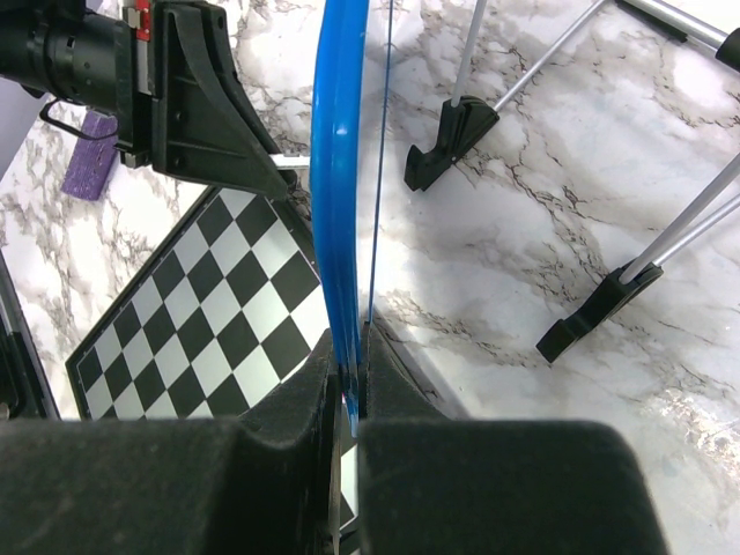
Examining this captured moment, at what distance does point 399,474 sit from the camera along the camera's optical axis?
3.1 centimetres

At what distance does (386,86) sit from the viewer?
1.180 feet

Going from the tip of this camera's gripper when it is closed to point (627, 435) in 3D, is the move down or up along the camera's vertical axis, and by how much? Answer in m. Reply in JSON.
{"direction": "down", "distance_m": 0.065}

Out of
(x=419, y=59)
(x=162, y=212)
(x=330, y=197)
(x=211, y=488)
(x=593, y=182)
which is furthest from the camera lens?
(x=162, y=212)

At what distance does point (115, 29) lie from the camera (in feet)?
0.806

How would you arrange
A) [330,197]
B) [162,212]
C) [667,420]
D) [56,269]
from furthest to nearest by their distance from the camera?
1. [56,269]
2. [162,212]
3. [667,420]
4. [330,197]

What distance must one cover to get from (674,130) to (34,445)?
0.314m

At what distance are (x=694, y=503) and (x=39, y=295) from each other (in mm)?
691

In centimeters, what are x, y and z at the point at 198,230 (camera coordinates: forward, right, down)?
(41.1, -15.9, -4.5)

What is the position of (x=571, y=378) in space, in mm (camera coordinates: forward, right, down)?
(262, 115, 57)

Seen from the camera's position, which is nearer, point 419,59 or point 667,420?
point 667,420

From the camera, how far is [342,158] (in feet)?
0.261

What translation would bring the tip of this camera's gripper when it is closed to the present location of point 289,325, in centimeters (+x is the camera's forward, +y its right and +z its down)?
(19.2, -5.6, 1.4)

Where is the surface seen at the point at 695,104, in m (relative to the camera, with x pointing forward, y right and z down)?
(0.254, 0.182, -0.099)

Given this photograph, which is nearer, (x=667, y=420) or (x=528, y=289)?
(x=667, y=420)

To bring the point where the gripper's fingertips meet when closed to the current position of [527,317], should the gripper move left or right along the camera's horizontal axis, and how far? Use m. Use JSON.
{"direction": "right", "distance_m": 0.101}

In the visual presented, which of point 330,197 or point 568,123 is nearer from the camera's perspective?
point 330,197

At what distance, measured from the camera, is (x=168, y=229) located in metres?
0.466

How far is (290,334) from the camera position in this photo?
1.113 feet

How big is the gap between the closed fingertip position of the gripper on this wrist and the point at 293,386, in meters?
0.055

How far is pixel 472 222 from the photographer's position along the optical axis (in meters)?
0.307

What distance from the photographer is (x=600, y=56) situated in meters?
0.284

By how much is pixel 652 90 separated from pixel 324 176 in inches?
10.68

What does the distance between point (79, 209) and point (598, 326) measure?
59.2cm

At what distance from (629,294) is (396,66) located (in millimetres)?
244

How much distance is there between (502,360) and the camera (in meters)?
0.283

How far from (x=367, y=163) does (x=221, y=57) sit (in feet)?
0.412
